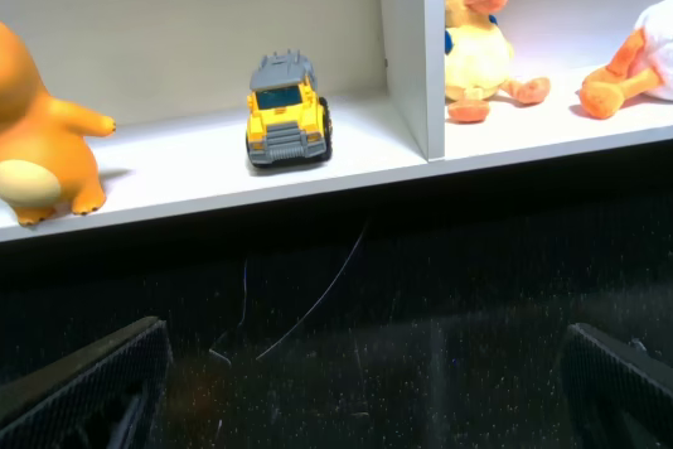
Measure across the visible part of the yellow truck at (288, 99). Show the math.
Actual size ≈ 8.3 cm
Opposite edges: (288, 52), (288, 162)
Size in the image = 162 − 52 = 110 px
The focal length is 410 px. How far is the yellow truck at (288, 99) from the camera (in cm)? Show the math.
Depth = focal length × actual size / size in the image = 410 × 8.3 / 110 = 30.9 cm
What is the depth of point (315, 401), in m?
0.255
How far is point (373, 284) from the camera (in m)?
0.338
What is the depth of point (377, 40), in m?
0.436
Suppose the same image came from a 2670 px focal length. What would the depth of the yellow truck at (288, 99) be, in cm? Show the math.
Depth = focal length × actual size / size in the image = 2670 × 8.3 / 110 = 201.5 cm
